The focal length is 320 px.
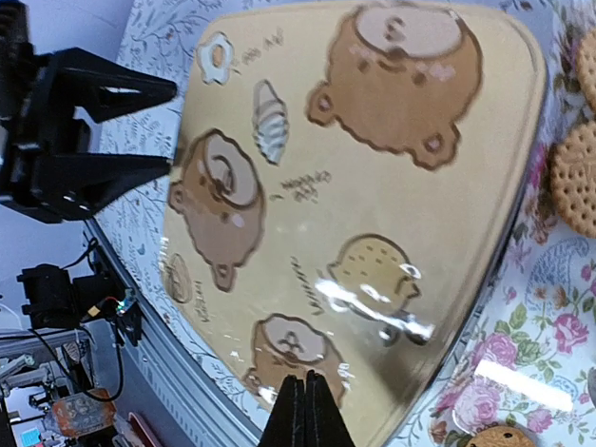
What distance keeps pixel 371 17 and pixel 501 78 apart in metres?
0.049

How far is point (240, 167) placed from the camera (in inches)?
5.74

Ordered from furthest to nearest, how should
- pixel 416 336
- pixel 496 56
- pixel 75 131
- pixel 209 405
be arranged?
pixel 209 405 → pixel 75 131 → pixel 416 336 → pixel 496 56

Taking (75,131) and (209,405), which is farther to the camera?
(209,405)

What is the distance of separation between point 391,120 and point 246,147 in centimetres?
7.0

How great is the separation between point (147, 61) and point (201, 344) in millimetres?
342

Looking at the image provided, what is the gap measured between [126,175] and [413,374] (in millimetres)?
171

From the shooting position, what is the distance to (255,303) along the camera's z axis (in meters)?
0.145

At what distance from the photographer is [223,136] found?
15.3 cm

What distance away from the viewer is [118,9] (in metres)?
0.435

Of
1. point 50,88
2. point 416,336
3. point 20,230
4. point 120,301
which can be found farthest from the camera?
point 20,230

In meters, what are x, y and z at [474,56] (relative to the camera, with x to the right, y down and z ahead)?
(0.050, -0.047, 0.074)

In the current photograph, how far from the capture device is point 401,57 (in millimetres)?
89

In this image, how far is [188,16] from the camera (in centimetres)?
28.4

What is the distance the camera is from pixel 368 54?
0.097 metres

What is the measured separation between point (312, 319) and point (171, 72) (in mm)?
304

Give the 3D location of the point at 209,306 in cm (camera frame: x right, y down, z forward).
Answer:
(-4.9, 4.6, 17.2)

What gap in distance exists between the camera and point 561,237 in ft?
0.354

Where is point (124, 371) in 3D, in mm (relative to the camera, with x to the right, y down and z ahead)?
(-306, 260, 473)

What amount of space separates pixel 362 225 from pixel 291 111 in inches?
2.12

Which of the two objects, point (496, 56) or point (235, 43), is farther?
point (235, 43)

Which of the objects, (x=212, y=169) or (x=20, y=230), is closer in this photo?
(x=212, y=169)

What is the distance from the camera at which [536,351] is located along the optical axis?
115mm
